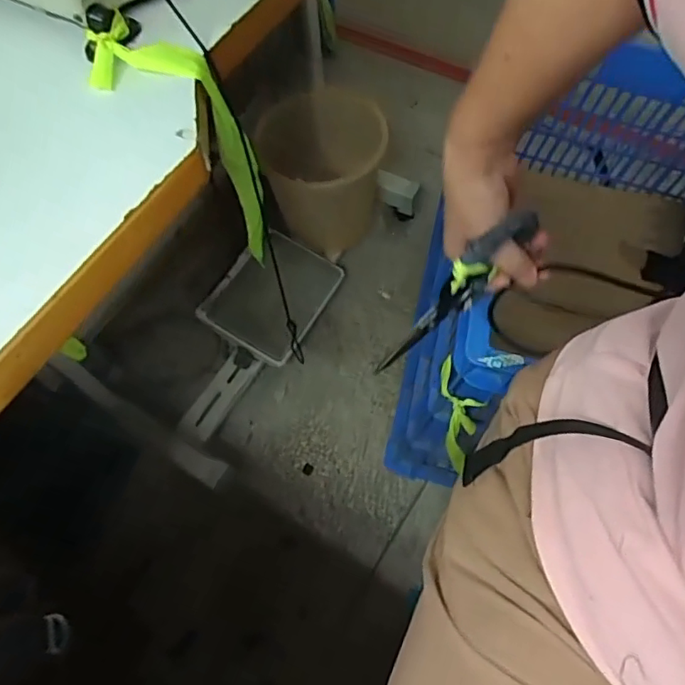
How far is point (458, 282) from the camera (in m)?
0.46
